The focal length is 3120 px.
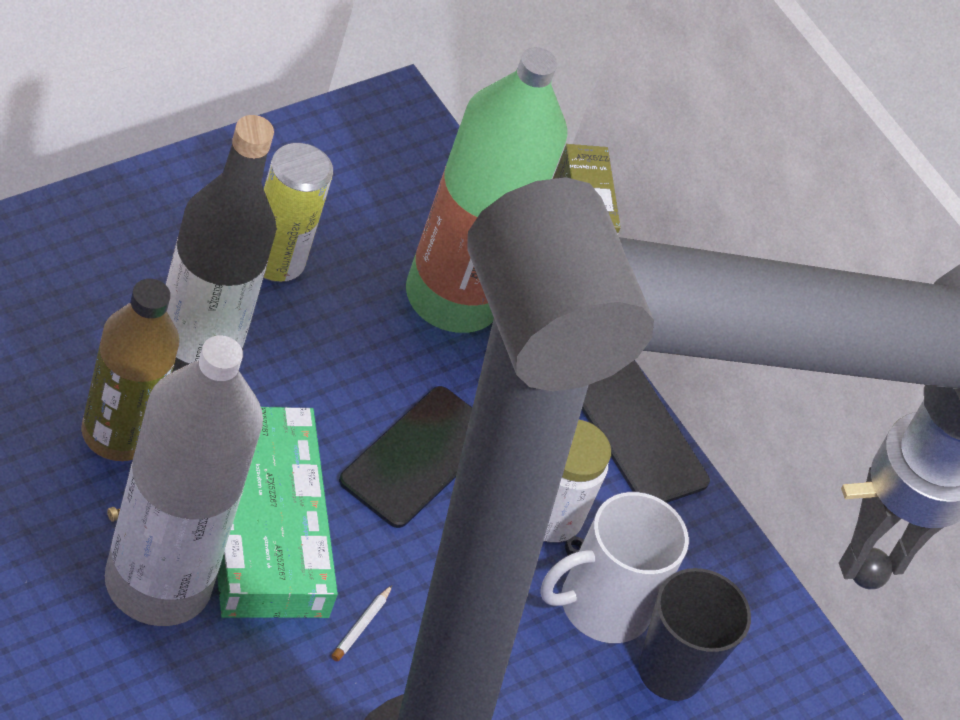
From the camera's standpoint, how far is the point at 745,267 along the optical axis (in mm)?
1917

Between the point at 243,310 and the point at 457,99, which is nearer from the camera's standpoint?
the point at 243,310

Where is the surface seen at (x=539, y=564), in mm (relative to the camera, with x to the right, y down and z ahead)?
(50, 172, 2624)

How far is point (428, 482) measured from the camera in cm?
263.8

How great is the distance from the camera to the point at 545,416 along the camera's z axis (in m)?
1.912

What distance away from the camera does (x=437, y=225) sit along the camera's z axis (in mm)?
2676

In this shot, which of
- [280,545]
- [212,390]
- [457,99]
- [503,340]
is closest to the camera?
[503,340]

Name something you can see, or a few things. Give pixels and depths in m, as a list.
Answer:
- bottle (223, 247): 2.498 m
- mug (619, 567): 2.512 m

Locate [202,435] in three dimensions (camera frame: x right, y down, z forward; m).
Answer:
(-0.206, 0.056, 2.312)

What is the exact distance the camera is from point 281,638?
2.521 meters

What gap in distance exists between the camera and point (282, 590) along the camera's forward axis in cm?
250.4

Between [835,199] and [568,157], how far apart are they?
0.367 m

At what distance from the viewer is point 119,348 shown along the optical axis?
2483 millimetres

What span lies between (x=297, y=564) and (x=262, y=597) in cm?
4.2

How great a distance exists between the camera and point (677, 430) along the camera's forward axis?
2.735 meters

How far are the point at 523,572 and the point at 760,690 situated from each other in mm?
580

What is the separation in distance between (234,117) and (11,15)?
37.9 cm

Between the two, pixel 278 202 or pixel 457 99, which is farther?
pixel 457 99
